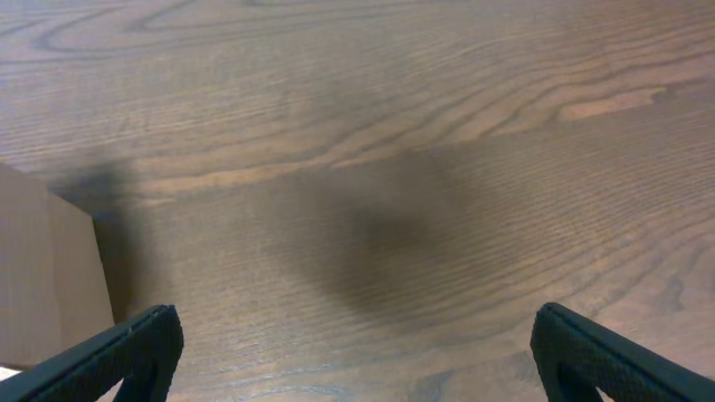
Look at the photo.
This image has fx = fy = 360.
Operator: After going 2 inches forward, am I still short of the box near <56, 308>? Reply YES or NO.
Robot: YES.
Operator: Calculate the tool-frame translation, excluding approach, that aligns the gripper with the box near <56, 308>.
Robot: Move the gripper 176 millimetres to the left and 76 millimetres down.
